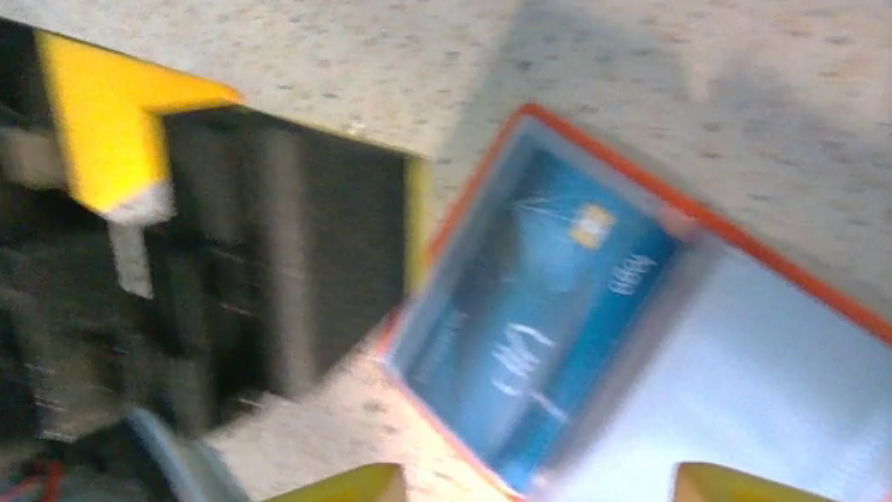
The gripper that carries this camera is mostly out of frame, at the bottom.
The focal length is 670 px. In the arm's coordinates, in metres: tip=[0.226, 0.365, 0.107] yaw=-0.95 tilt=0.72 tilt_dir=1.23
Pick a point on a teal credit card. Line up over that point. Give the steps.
Teal credit card: at (527, 328)
Spot straight below the gripper: (692, 417)
Error right in the image ~ -0.048 m
Error up in the image ~ 0.023 m
Image right, in the arm's axes = (cos(yaw), sin(yaw)) = (cos(-0.95), sin(-0.95)) = (0.582, -0.813)
Image up, in the arm's axes = (-sin(yaw), cos(yaw)) = (0.813, 0.582)
Move = error right * image right + error up * image up = -0.048 * (0.582, -0.813) + 0.023 * (0.813, 0.582) = (-0.009, 0.052) m
New position = tip + move = (0.226, 0.365) + (-0.009, 0.052) = (0.217, 0.417) m
Distance to move = sqrt((-0.009)**2 + 0.052**2) = 0.053 m
Lined up to begin with (within 0.02 m)? 0.053 >= 0.02, so no
